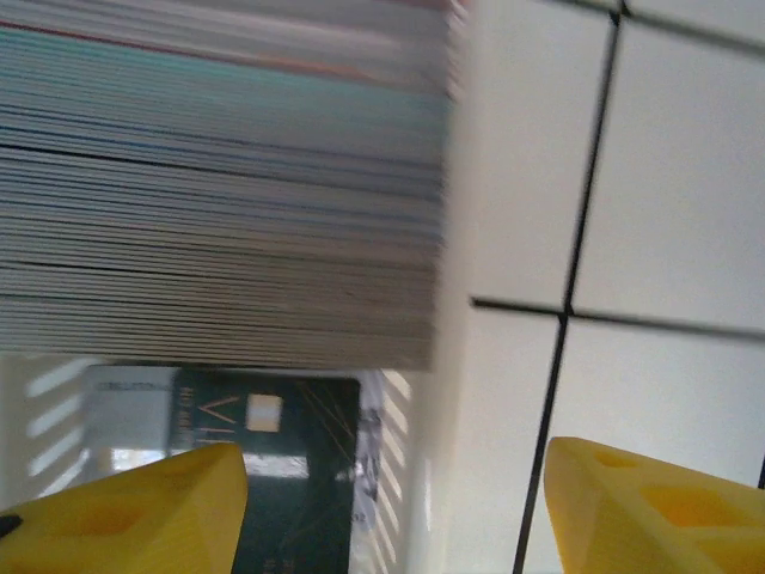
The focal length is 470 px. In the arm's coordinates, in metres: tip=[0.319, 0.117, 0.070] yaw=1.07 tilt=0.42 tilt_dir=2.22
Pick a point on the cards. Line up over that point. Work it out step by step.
Cards: pixel (215, 179)
Going straight down, the gripper lands at: (359, 391)
Offset right in the image ≈ -0.030 m
Offset up in the image ≈ 0.055 m
Image right, in the arm's axes = (cos(yaw), sin(yaw)) = (cos(1.07), sin(1.07)) = (0.480, 0.877)
Image up, in the arm's axes = (-sin(yaw), cos(yaw)) = (-0.877, 0.480)
Move = offset right · image right + offset up · image up = -0.030 · (0.480, 0.877) + 0.055 · (-0.877, 0.480) = (-0.063, 0.000) m
Target = tip + move = (0.319, 0.117) + (-0.063, 0.000) = (0.256, 0.117) m
Distance to move = √((-0.063)² + 0.000²) = 0.063 m
Already lined up (within 0.02 m)? 0.063 ≥ 0.02, so no
